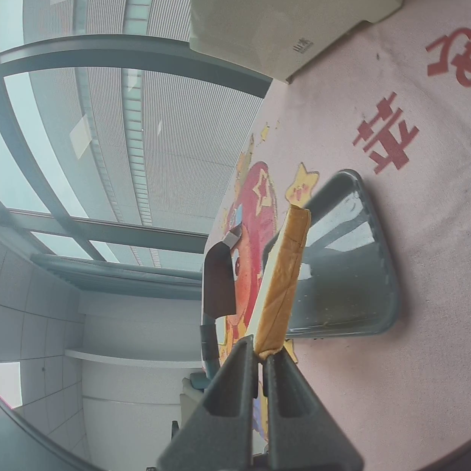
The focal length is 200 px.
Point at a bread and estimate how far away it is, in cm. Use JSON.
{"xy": [273, 307], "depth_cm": 8.0}
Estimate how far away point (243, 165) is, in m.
0.445
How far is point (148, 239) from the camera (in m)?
1.600
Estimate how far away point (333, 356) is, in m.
0.126
